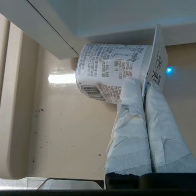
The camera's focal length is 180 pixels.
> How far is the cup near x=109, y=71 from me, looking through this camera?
13.3 centimetres
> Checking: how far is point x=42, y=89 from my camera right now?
20.4 centimetres
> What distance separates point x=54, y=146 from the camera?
19.1 centimetres
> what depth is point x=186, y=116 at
16.0 centimetres
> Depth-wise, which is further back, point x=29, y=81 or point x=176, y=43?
point x=29, y=81
